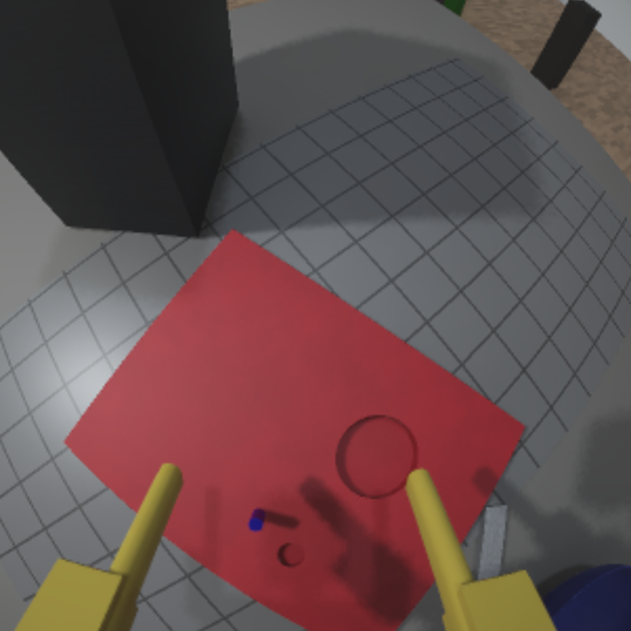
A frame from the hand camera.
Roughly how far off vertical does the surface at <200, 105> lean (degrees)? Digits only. 0
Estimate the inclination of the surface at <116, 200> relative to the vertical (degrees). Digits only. 0
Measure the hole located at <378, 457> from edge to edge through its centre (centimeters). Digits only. 4
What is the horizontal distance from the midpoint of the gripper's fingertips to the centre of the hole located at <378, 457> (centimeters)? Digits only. 4
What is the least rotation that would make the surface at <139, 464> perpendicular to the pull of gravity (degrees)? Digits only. 0
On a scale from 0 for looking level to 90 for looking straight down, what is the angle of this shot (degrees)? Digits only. 72
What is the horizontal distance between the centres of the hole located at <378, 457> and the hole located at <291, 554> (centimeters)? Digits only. 7
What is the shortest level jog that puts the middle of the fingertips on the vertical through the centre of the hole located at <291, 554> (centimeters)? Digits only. 5
